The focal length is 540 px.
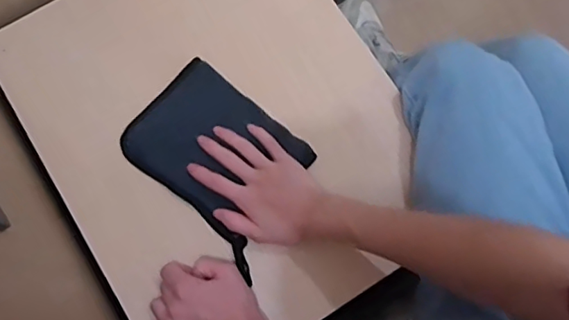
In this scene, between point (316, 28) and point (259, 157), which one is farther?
point (316, 28)

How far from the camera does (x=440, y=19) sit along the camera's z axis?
4.147ft

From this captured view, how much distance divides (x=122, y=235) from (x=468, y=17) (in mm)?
986

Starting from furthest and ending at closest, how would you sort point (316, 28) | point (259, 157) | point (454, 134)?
point (316, 28), point (259, 157), point (454, 134)

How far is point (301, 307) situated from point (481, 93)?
0.297 meters

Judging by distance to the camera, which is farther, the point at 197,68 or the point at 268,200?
the point at 197,68

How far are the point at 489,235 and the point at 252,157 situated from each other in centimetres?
27.6

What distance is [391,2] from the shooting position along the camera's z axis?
124.8 centimetres

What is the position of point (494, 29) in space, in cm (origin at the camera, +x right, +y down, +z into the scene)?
(49.1, -30.6, 127.1)

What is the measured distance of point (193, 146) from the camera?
0.624 metres

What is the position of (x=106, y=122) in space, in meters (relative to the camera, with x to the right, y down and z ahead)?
(-0.217, -0.046, 0.663)

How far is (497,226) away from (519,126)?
0.175 meters

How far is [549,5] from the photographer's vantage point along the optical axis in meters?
1.259

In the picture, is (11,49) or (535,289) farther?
(11,49)

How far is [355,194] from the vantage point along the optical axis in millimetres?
602

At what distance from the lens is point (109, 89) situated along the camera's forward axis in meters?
0.678

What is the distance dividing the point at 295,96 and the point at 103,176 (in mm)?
246

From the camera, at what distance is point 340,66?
0.655 meters

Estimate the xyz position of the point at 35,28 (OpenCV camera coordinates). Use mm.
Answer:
(-310, -164, 677)

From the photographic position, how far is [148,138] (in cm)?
62.9

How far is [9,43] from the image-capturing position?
0.658 m

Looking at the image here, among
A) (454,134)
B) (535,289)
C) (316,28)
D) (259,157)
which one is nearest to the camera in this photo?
(535,289)

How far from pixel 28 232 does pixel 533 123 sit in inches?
20.17
